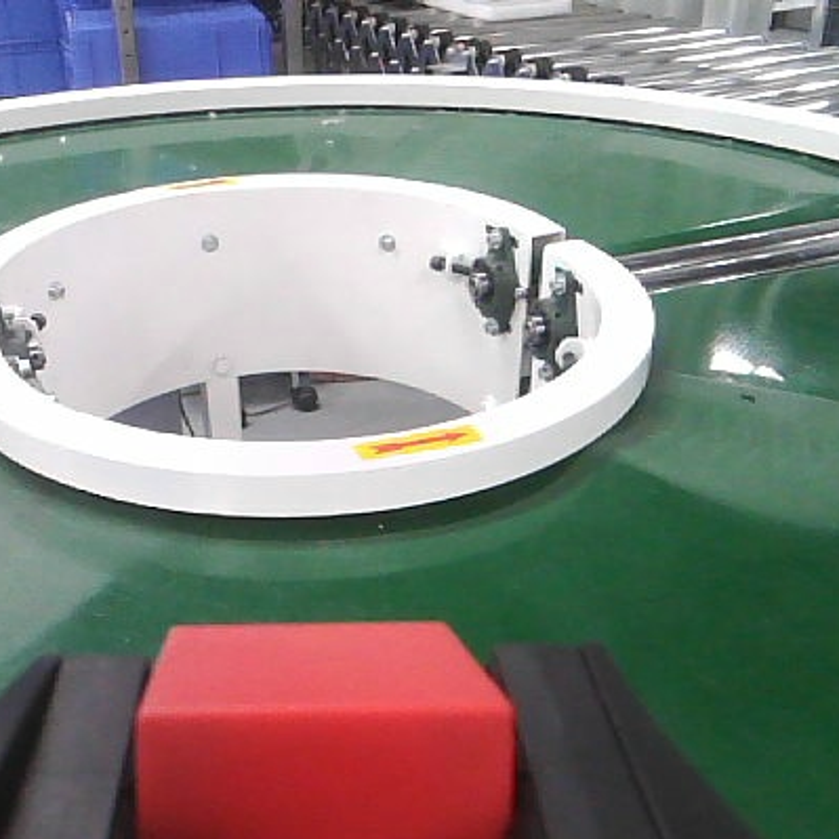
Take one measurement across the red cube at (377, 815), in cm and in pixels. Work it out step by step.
Actual span ≈ 3.6 cm
Endpoints: (137, 815), (514, 815)
Apparent span = 514 - 137 = 377 px
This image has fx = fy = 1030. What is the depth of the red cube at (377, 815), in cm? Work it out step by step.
Distance from the camera = focal length · actual span / apparent span = 1030 · 3.6 / 377 = 9.8 cm
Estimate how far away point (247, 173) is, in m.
1.342
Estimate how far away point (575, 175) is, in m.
1.283
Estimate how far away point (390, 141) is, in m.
1.452
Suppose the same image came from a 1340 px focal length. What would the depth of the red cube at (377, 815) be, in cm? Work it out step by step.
Distance from the camera = focal length · actual span / apparent span = 1340 · 3.6 / 377 = 12.8 cm
